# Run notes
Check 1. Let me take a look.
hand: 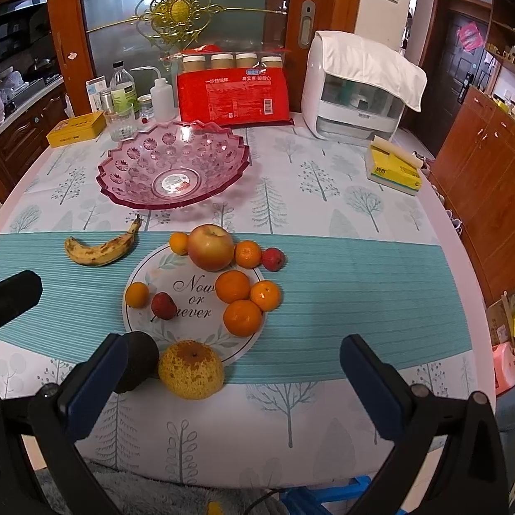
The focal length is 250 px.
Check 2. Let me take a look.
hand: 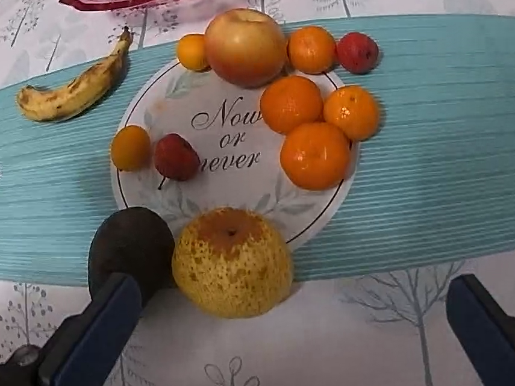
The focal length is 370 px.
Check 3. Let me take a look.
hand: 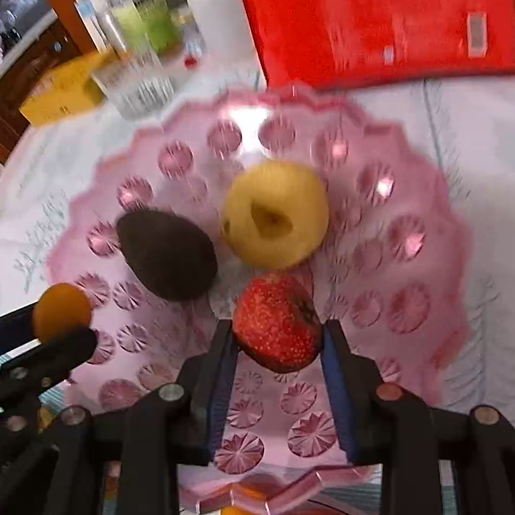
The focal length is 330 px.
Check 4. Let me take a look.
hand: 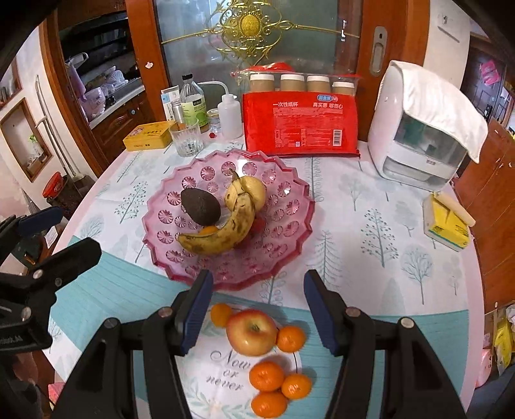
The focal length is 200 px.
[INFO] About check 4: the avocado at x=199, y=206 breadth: 5 centimeters
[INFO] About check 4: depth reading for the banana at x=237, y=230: 28 centimeters
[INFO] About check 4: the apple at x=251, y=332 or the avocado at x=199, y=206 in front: the apple
